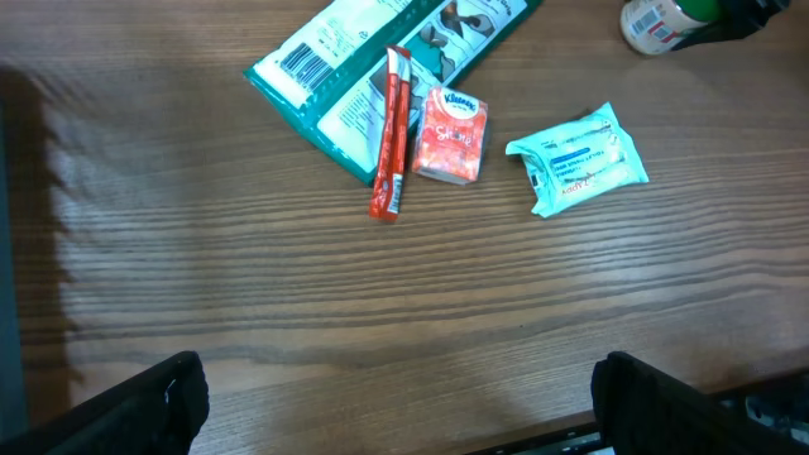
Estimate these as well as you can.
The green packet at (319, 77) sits 30.6 cm from the gripper's fingertips.
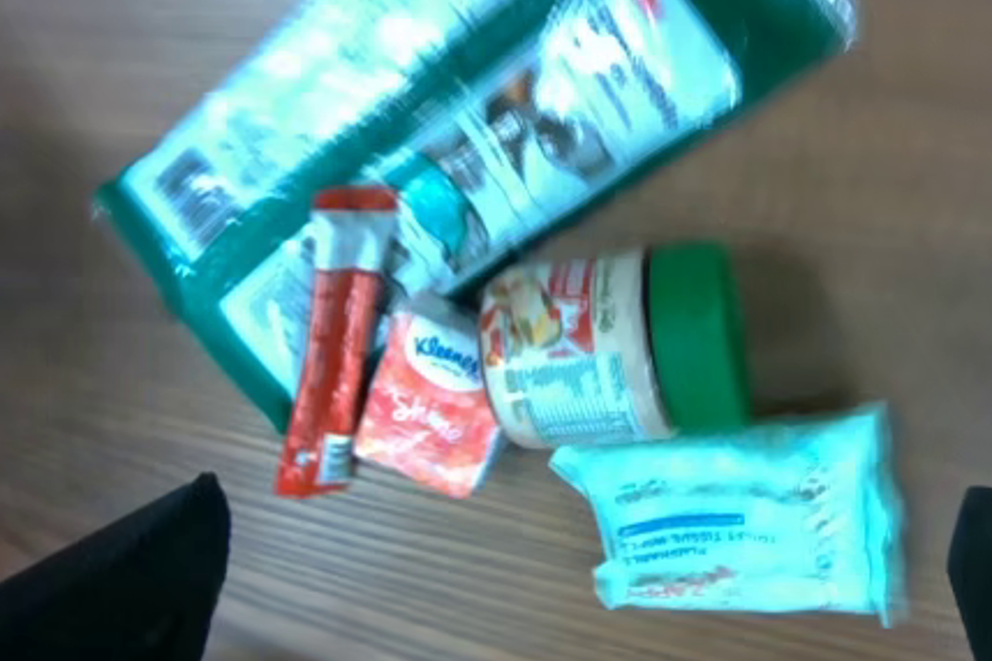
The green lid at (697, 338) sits 14.2 cm from the gripper's fingertips.
